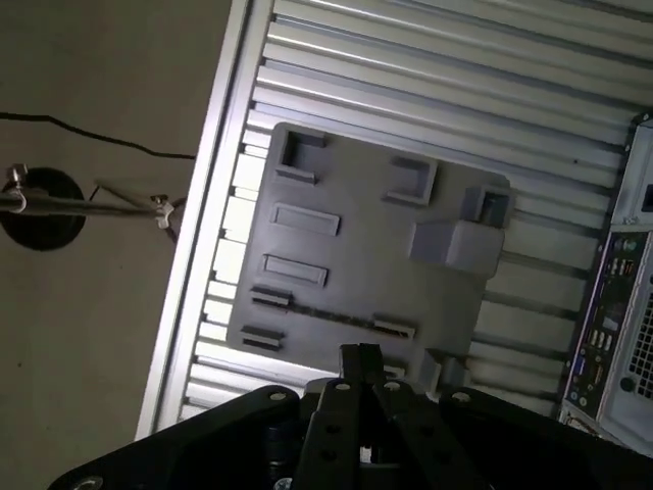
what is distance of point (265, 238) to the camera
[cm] Somewhere near 35.5 centimetres.
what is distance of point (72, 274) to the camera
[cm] Somewhere near 113.7 centimetres.
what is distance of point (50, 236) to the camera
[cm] Somewhere near 110.9 centimetres.
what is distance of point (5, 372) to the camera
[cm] Somewhere near 115.4 centimetres.
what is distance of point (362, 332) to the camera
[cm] Somewhere near 36.1 centimetres.
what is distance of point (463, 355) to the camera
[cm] Somewhere near 36.6 centimetres.
